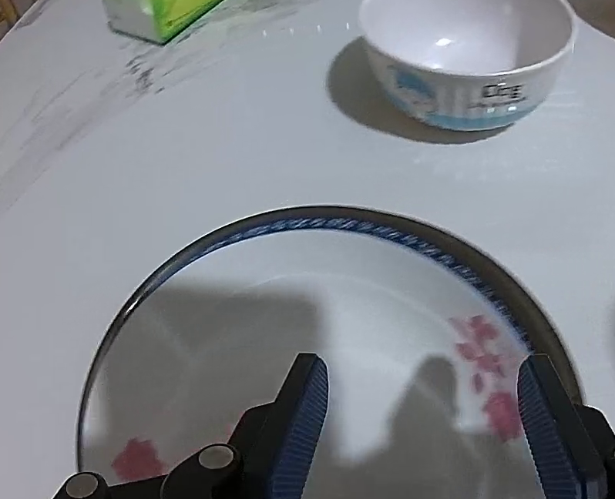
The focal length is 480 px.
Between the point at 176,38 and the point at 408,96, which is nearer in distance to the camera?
the point at 408,96

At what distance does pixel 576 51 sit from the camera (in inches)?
10.49

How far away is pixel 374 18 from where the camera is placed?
0.756 ft

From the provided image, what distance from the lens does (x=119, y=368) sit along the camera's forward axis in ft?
0.589

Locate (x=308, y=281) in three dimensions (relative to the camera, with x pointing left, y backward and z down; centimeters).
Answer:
(0.0, -19.2, 1.3)

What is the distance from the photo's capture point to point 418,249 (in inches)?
7.25

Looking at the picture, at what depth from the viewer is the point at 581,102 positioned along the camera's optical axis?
0.242 meters

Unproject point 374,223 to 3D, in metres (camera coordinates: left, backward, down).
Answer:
(-0.028, -0.198, -0.011)

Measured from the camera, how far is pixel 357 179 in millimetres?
246

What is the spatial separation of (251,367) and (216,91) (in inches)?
7.86

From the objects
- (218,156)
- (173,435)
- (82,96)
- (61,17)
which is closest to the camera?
(173,435)

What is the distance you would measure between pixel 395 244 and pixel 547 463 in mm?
105

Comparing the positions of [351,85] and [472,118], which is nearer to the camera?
[472,118]

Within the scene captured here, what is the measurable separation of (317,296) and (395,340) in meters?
0.036

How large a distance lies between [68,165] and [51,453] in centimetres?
19.9

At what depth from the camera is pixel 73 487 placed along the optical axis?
7.3 cm

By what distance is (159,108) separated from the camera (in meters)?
0.320

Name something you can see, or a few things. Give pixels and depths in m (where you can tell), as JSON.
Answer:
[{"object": "blue cartoon band", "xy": [483, 116]}, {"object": "table", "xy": [193, 183], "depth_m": 0.272}]
